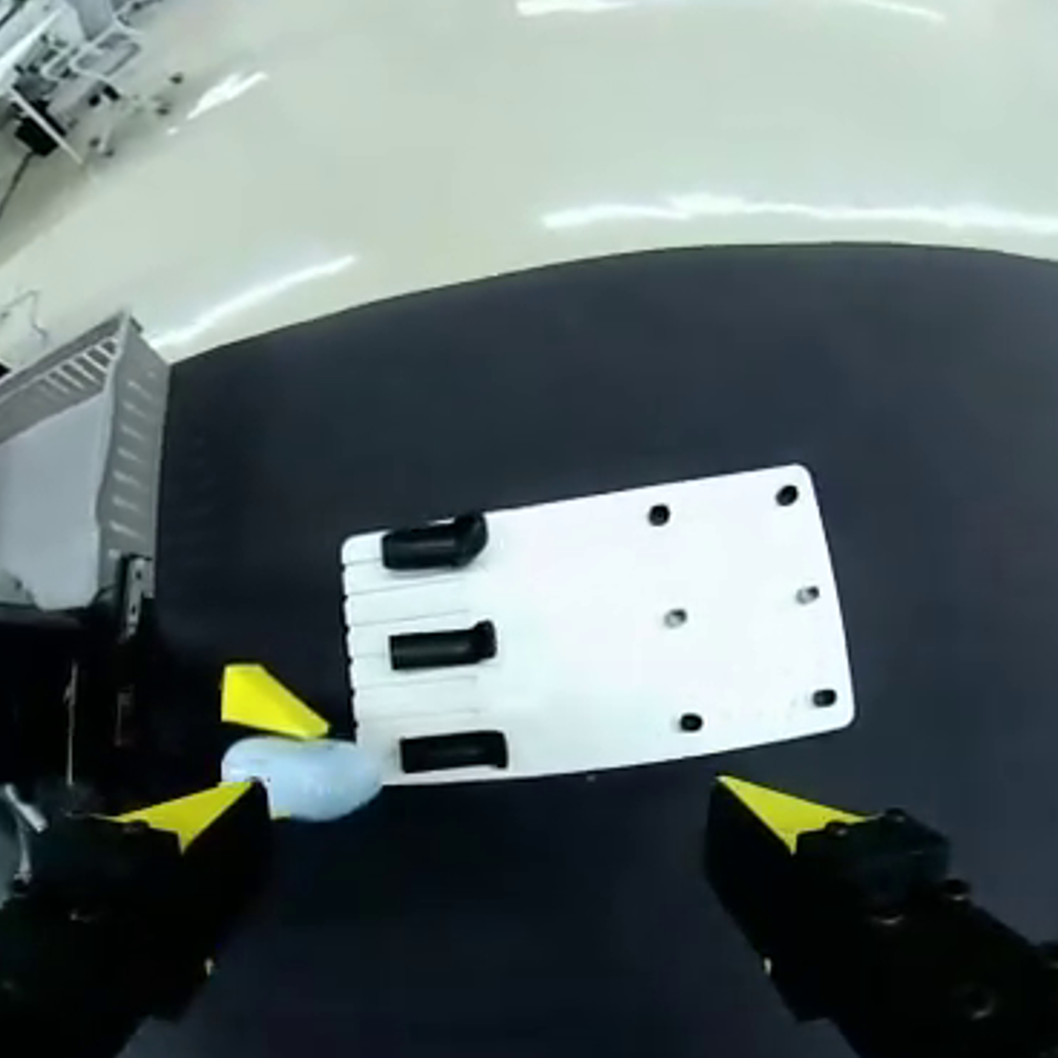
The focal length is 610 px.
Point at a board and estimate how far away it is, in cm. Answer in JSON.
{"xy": [631, 613], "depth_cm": 34.2}
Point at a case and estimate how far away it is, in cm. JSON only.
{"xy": [309, 774], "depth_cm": 18.3}
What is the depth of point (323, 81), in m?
1.650
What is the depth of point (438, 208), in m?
1.385
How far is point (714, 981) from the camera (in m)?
0.298
